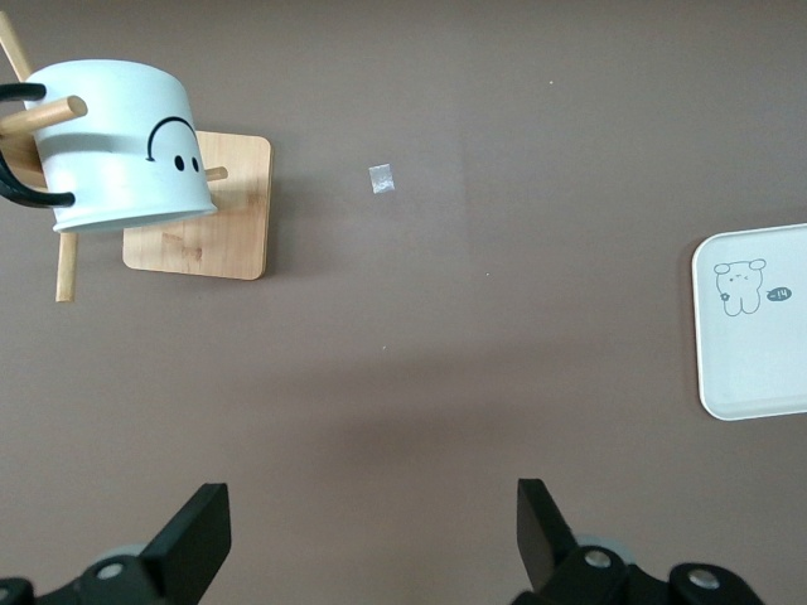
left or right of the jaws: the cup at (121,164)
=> Easy: left.
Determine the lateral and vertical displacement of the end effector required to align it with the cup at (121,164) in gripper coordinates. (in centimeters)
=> It's 15.1 cm left and 13.3 cm up in the gripper's frame.
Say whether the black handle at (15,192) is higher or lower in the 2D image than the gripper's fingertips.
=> The black handle at (15,192) is higher in the 2D image.
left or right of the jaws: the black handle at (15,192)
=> Easy: left.
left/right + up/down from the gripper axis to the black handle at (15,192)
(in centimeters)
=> Go 19.0 cm left and 11.4 cm up.
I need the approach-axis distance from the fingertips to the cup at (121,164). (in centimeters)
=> 12.1 cm forward.
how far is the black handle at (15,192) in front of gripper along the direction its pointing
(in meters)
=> 0.094 m from the fingertips.
